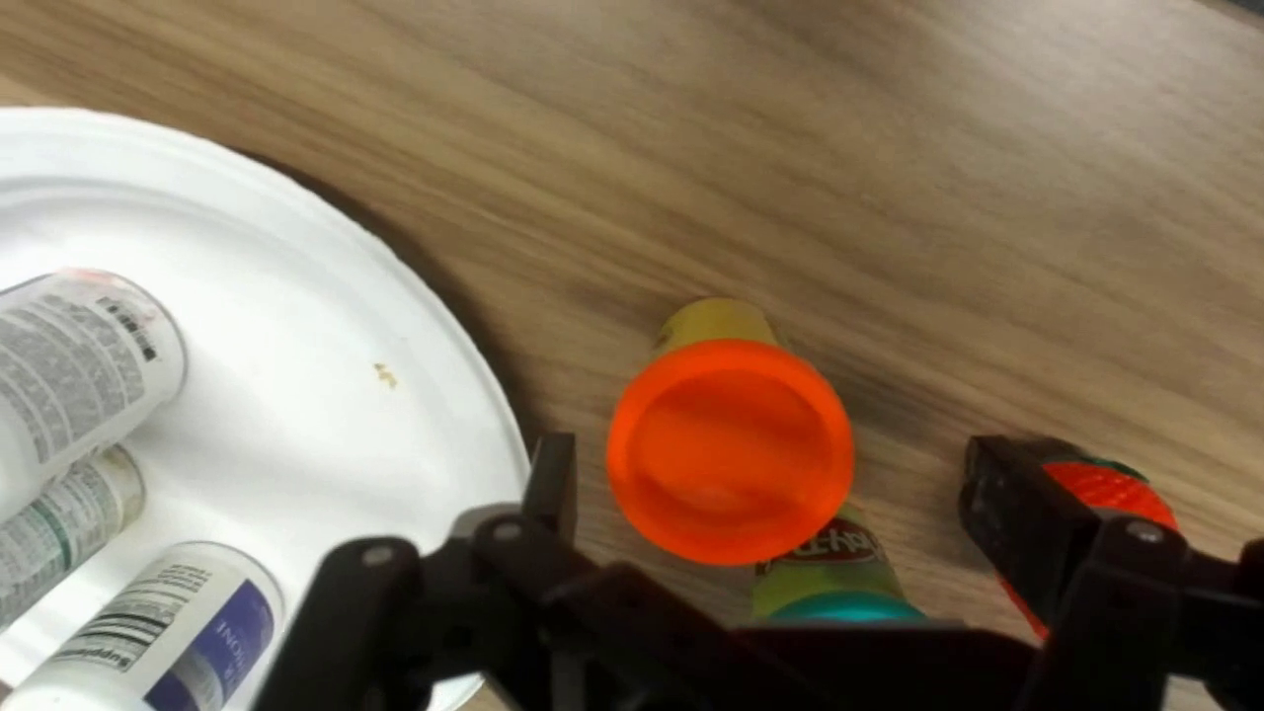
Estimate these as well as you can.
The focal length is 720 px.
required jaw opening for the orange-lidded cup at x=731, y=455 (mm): 50
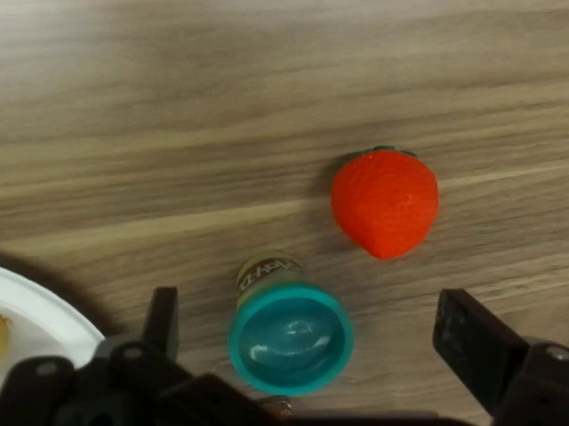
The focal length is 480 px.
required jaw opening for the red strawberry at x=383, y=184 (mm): 44
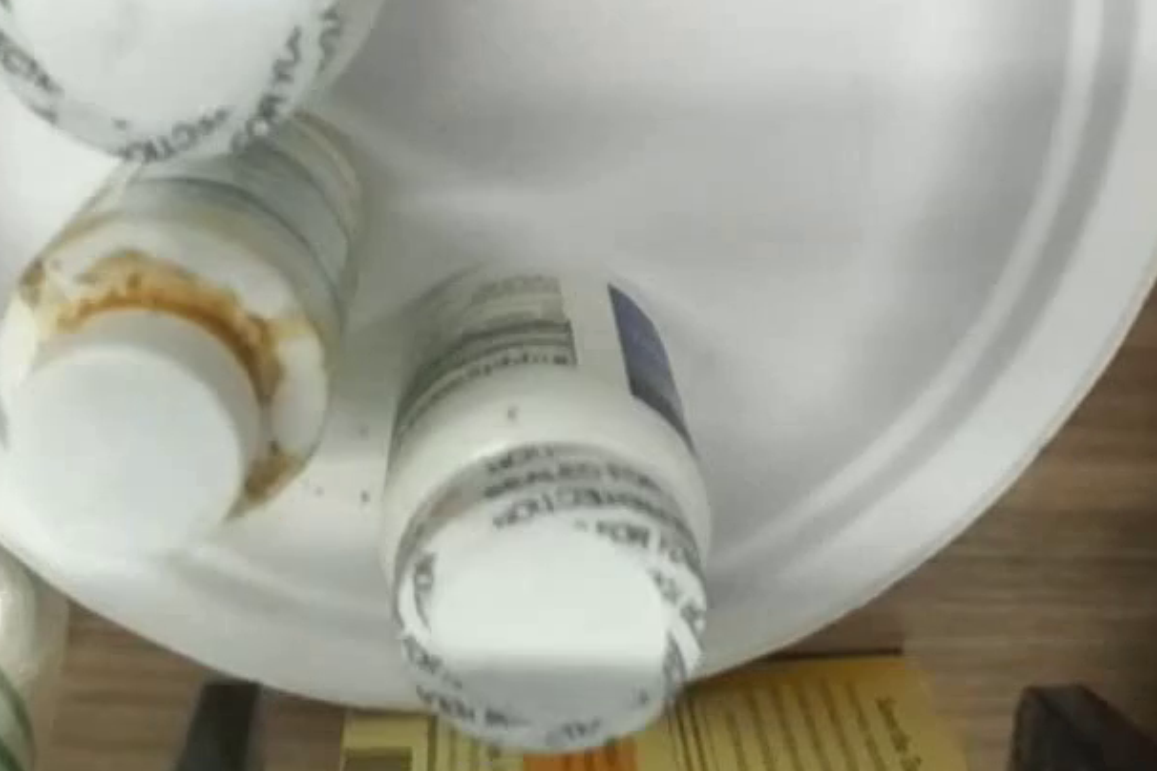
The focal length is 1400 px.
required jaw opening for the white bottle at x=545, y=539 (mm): 43
